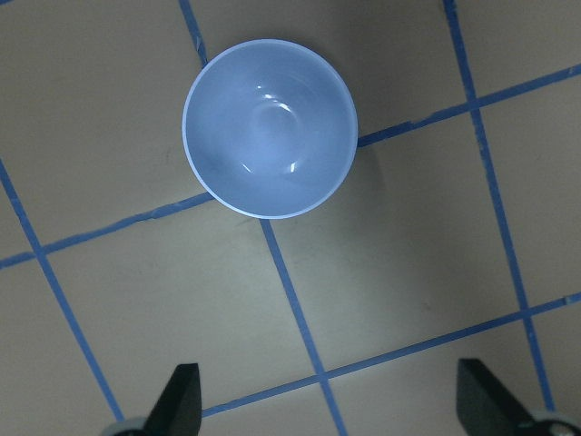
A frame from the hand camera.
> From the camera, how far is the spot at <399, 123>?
430 mm.
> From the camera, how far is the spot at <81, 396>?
487 mm.
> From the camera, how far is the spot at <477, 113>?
429 mm.
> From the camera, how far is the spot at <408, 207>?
447 mm.
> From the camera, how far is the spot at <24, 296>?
462 mm.
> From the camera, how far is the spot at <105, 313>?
467 mm.
